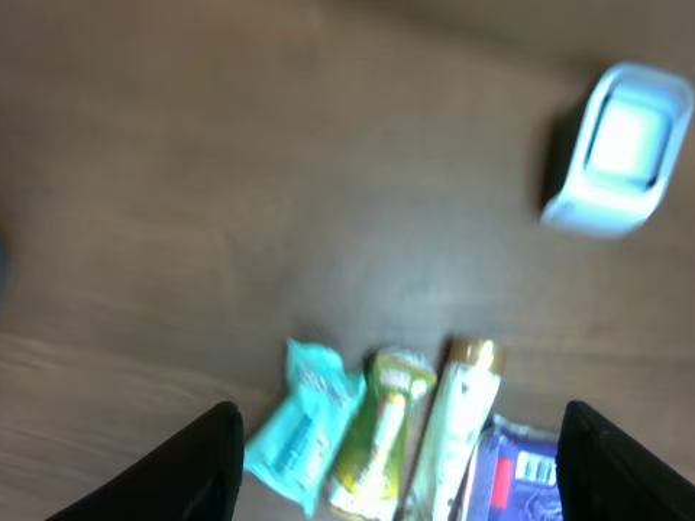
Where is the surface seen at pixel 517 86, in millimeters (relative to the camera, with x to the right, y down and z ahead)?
(178, -182, 476)

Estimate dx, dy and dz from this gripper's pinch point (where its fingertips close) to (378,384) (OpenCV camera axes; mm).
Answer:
(18, 66, 286)

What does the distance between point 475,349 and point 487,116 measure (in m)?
0.239

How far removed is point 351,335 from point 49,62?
0.372m

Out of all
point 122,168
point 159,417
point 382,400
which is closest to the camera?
point 382,400

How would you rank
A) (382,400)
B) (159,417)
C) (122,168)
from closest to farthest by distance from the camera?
(382,400), (159,417), (122,168)

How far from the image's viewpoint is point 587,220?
16.86 inches

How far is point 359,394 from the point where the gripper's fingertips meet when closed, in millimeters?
311

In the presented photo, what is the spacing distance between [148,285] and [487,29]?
41.9cm

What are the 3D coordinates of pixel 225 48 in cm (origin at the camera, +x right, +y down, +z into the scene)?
(-11.7, -20.5, 46.6)

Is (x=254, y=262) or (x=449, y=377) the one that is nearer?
(x=449, y=377)

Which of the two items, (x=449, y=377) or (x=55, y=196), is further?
(x=55, y=196)

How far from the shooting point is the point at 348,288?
437 mm

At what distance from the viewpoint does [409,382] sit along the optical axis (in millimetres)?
372

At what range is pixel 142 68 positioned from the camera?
1.507 feet

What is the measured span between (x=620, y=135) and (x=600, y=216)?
7.4 cm

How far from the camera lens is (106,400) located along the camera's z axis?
41.4 cm

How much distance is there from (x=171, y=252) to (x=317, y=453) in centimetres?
21.7

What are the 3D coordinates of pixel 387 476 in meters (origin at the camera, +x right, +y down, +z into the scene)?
(0.032, 0.170, 0.367)

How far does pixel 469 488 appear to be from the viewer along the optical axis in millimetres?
369

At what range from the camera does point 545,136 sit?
1.538 feet

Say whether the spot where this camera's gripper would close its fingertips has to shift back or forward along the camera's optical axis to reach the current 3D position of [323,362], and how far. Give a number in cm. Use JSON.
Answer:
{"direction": "forward", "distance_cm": 30.4}

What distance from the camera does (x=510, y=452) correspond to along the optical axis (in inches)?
14.40

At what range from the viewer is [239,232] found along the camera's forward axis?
440 millimetres

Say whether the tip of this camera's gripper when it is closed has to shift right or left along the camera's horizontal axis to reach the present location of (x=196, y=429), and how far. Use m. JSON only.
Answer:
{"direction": "left", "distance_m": 0.034}

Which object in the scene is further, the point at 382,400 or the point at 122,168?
the point at 122,168

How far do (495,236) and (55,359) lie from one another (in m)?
0.406
